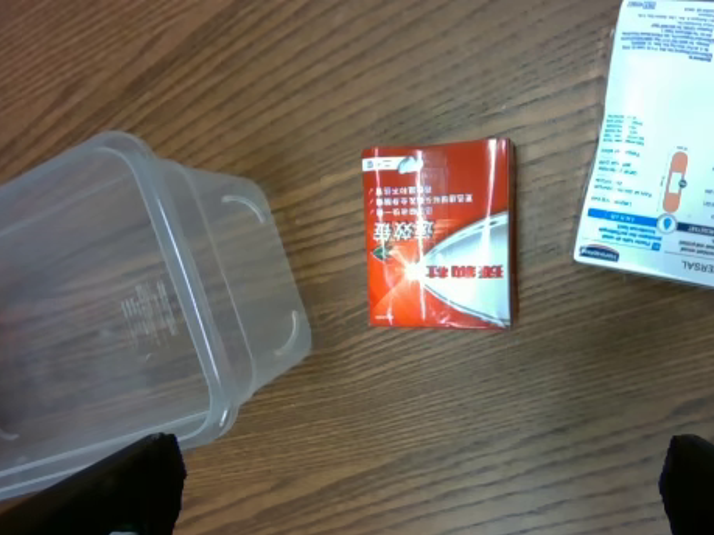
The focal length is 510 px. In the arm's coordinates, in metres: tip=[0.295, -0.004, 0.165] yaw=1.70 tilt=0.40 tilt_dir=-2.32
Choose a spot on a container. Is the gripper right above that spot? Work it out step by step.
Container: pixel (114, 262)
Going straight down, the gripper lands at: (497, 316)
Error right in the image ≈ -0.255 m
Error up in the image ≈ 0.014 m
Image right, in the arm's axes = (cos(yaw), sin(yaw)) = (cos(1.70), sin(1.70)) = (-0.129, 0.992)
Image up, in the arm's axes = (-sin(yaw), cos(yaw)) = (-0.992, -0.129)
Move = error right × image right + error up × image up = -0.255 × (-0.129, 0.992) + 0.014 × (-0.992, -0.129) = (0.019, -0.255) m
New position = tip + move = (0.295, -0.004) + (0.019, -0.255) = (0.314, -0.259) m
Length of the move = √(0.019² + (-0.255)²) = 0.256 m
Lined up (within 0.02 m)? 0.256 ≥ 0.02, so no
